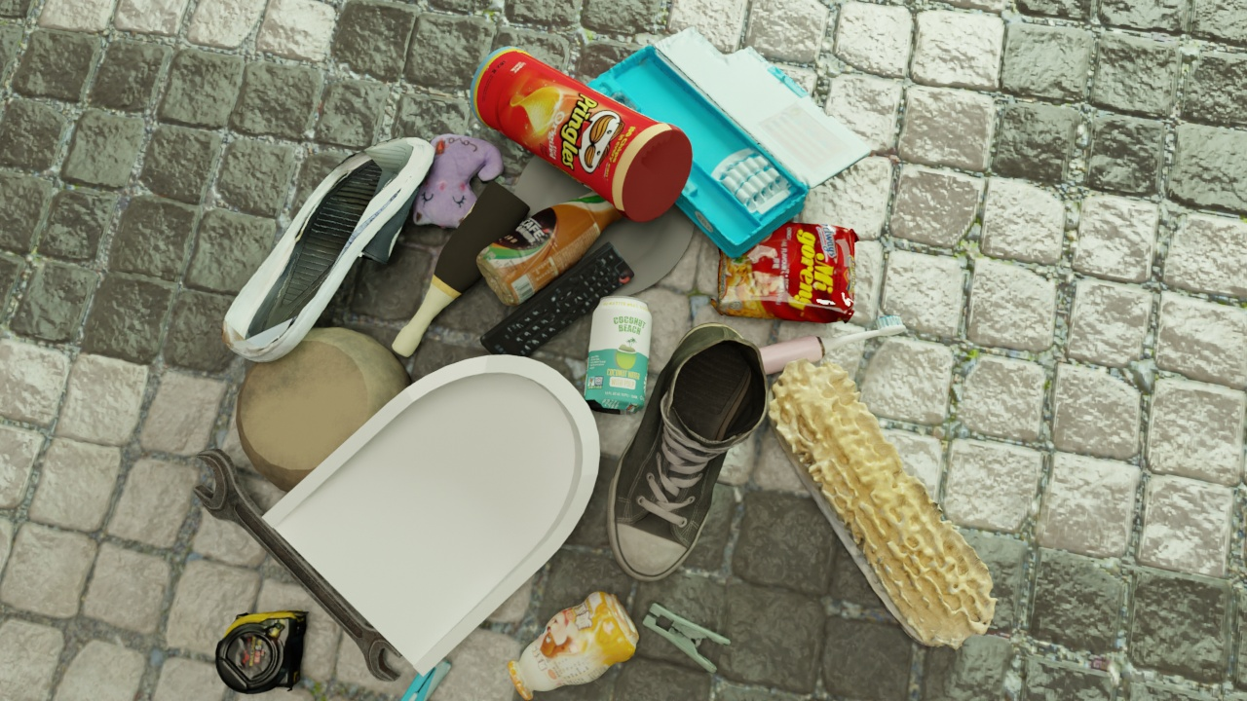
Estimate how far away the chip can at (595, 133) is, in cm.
80.5
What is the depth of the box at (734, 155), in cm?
84.5
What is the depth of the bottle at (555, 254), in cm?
82.4
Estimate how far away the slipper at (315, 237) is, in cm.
83.4
